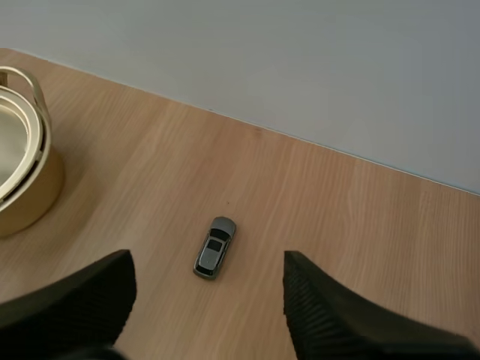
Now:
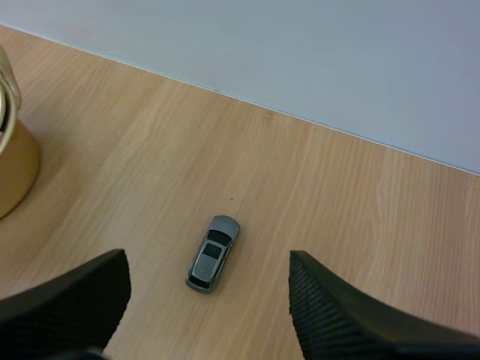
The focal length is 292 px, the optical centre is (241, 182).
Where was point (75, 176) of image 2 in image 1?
[95, 186]
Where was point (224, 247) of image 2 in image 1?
[224, 242]
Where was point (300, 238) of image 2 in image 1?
[285, 234]
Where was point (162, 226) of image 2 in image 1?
[171, 226]
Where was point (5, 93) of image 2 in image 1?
[41, 118]
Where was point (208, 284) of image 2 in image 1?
[211, 272]
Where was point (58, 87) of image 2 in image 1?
[75, 108]
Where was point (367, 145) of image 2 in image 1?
[340, 156]
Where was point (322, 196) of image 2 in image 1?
[303, 199]
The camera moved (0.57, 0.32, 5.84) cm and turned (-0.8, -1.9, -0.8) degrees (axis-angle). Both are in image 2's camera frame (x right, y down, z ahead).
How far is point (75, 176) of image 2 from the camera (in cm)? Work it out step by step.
Same point in image 1: (95, 186)
Lens distortion: small
With the camera's turn undone = (95, 186) rotated by (0.8, 1.9, 0.8) degrees = (107, 180)
Disparity in x = 107 − 75 = 32 px
Pixels from centre = 107 − 241 = -134 px
Depth = (focal length × move right − pixels from centre × move ahead) / disparity = (292 × 0.57 − (-134) × 5.84) / 32 = (166.44 − (-782.56)) / 32 = 949 / 32 = 29.7 cm
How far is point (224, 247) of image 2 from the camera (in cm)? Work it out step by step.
Same point in image 1: (224, 242)
Lens distortion: small
With the camera's turn undone = (224, 242) rotated by (0.8, 1.9, 0.8) degrees = (233, 238)
Disparity in x = 233 − 224 = 9 px, too small to triangulate
Depth by eye ≈ 24.2 cm
